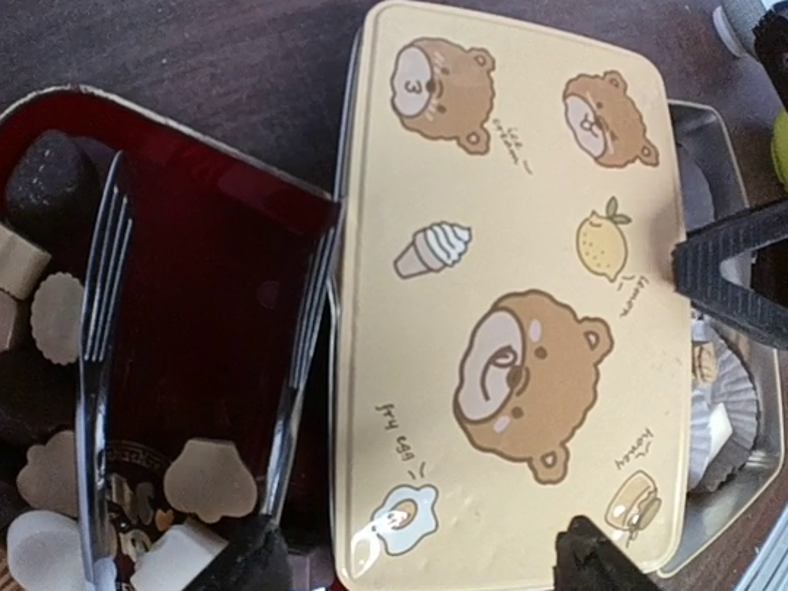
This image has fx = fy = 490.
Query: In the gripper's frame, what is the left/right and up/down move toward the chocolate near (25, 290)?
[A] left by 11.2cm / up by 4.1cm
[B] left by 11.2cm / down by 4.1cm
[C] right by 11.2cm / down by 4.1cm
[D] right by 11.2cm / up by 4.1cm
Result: [A] left by 11.2cm / up by 4.1cm
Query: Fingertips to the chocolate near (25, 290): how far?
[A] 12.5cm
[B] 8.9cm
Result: [A] 12.5cm
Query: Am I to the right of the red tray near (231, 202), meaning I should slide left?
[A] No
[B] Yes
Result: [B] Yes
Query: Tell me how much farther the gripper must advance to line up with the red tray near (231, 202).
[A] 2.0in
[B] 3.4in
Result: [B] 3.4in
